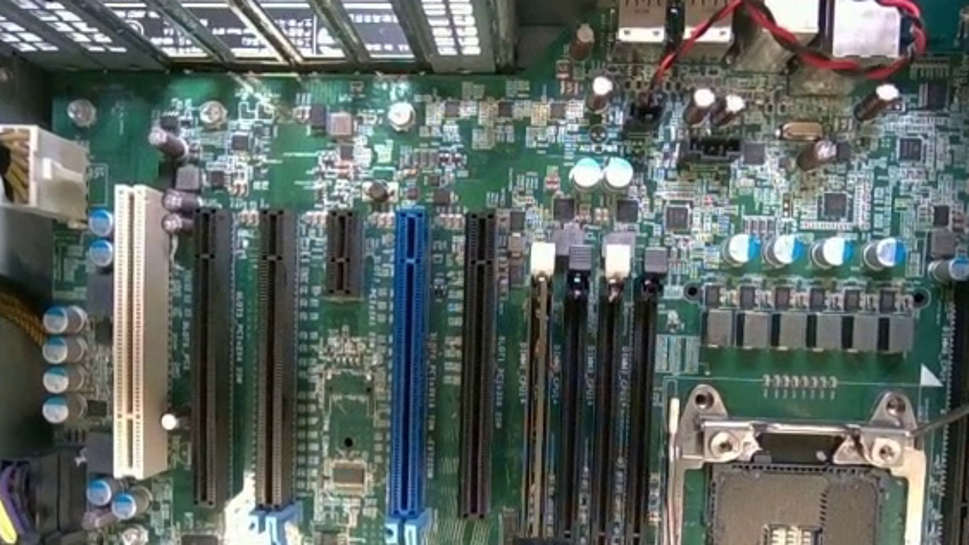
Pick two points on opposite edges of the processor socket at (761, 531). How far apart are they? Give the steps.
True size ≈ 7.9 cm
Edges: (663, 528), (925, 536)
Apparent size = √((925 − 663)² + (536 − 528)²) = 262 px
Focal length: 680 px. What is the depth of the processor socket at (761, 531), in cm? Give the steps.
Depth = focal length × true size / apparent size = 680 × 7.9 / 262 = 20.5 cm
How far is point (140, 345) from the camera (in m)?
0.194
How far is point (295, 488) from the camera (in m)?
0.209
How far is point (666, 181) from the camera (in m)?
0.199
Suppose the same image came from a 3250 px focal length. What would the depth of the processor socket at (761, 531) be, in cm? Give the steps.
Depth = focal length × true size / apparent size = 3250 × 7.9 / 262 = 98.0 cm
